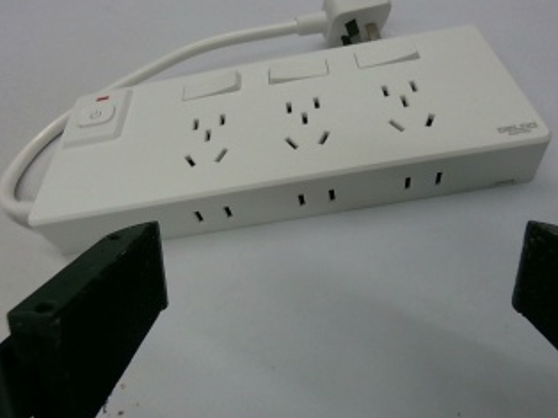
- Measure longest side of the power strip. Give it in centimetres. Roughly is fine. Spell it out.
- Twenty-one centimetres
